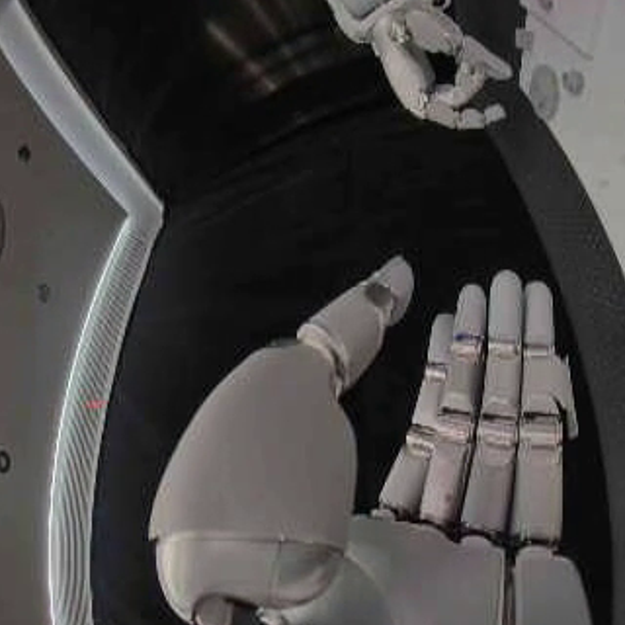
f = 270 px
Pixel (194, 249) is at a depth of 56.8 in.
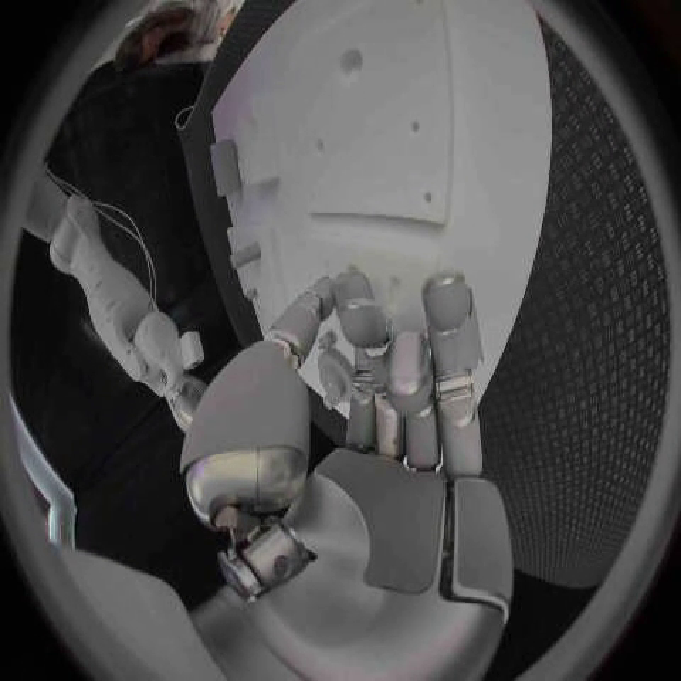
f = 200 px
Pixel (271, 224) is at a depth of 7.8 in.
